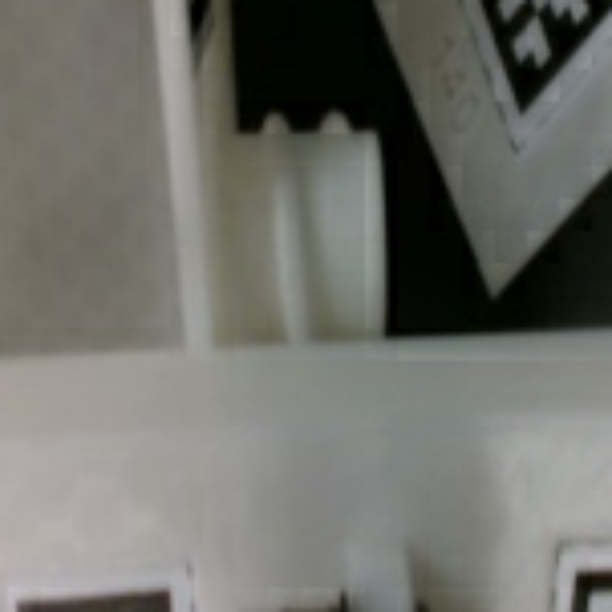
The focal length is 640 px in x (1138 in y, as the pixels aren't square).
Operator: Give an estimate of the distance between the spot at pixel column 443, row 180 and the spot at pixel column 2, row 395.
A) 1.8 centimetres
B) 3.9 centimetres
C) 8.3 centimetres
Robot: C)
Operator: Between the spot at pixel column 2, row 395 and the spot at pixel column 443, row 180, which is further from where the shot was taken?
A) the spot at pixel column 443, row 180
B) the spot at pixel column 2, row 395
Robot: A)
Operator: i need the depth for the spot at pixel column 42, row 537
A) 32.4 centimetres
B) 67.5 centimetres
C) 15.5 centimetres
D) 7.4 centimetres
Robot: D)
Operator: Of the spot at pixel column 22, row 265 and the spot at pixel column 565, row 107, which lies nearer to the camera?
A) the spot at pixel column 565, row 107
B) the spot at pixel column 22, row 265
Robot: A)
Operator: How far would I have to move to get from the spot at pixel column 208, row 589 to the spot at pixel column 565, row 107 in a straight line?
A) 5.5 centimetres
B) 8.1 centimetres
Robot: B)
